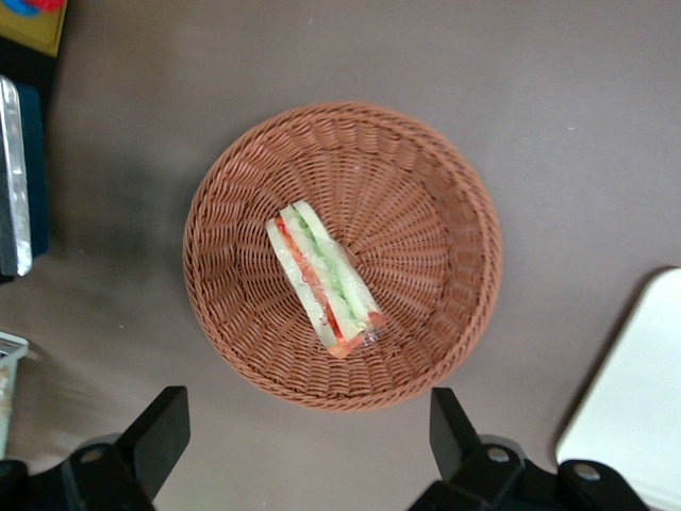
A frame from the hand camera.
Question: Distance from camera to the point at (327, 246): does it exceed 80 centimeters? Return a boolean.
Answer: false

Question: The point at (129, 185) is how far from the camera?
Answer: roughly 42.7 centimeters

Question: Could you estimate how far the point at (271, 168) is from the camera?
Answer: roughly 39.8 centimeters

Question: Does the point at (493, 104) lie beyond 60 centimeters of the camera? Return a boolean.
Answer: false

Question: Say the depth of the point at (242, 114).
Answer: roughly 40.5 centimeters

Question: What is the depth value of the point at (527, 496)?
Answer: roughly 9.7 centimeters

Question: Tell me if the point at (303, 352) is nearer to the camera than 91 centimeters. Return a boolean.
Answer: true

